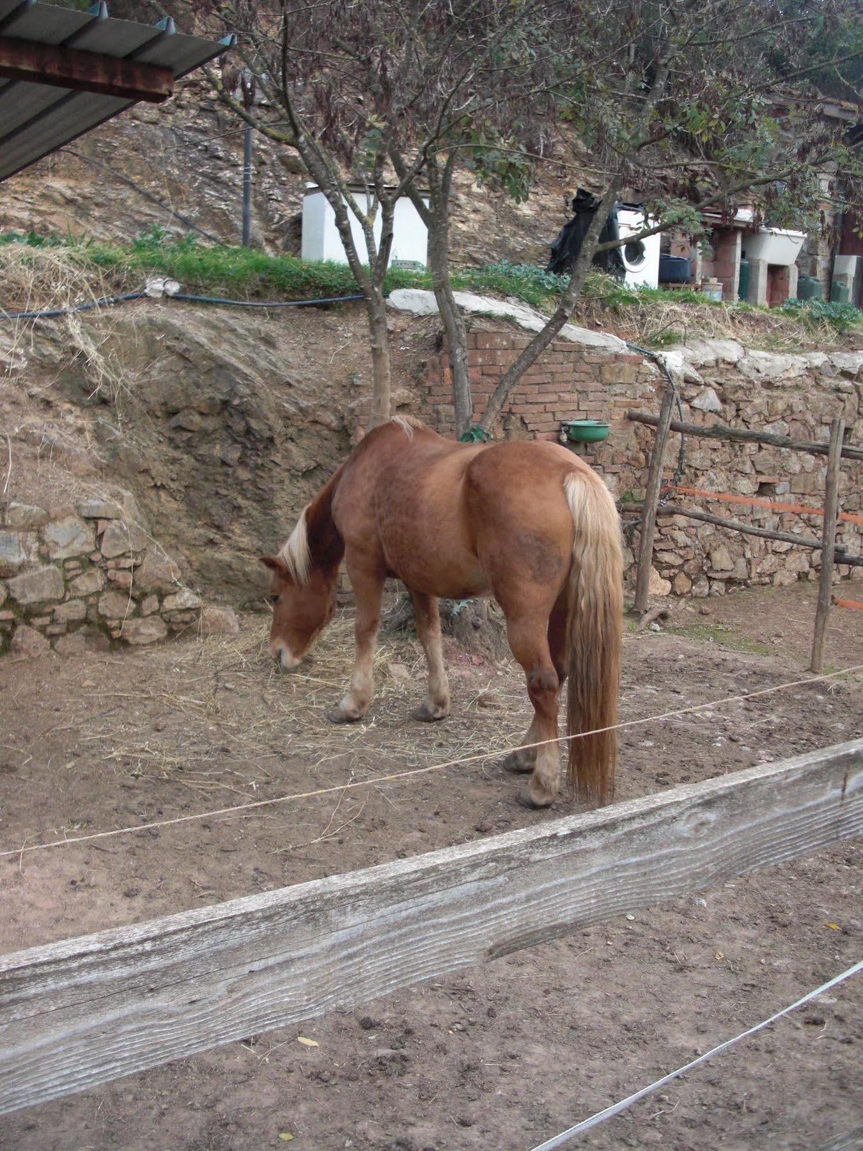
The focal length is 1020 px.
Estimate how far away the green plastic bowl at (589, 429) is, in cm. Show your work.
Endpoints: (563, 427), (609, 428)
Physical size ~ 35.1 cm
Size in pixels = sqrt((609 - 563)**2 + (428 - 427)**2) = 46 px
Depth = focal length * physical size / size in pixels = 1020 * 35.1 / 46 = 778.3 cm
